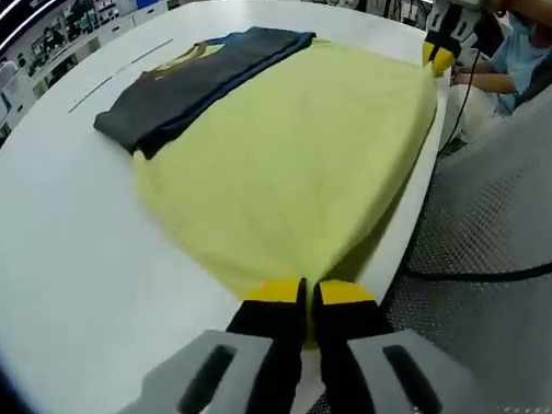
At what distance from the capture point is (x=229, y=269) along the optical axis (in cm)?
13.7

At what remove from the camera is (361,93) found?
21.1cm

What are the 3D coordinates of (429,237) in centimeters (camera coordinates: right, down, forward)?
(11.3, 2.6, 14.3)

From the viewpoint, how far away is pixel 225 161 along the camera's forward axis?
0.587 ft

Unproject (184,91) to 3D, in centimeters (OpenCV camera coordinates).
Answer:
(-11.3, -13.1, 23.4)

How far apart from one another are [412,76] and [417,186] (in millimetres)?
177

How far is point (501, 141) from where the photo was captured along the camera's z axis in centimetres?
11.6

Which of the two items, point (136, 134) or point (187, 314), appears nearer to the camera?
point (187, 314)

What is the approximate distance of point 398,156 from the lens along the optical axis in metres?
0.164

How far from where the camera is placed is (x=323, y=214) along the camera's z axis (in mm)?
150

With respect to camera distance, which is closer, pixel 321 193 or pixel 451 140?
pixel 321 193

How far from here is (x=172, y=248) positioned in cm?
15.2

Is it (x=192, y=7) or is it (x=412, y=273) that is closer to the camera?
(x=412, y=273)

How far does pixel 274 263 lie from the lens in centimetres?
13.3

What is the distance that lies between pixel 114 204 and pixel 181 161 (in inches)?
3.08

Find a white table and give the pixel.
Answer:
(44, 252)

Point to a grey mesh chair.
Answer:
(537, 252)

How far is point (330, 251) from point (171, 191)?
0.128m

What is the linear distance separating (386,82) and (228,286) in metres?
0.264
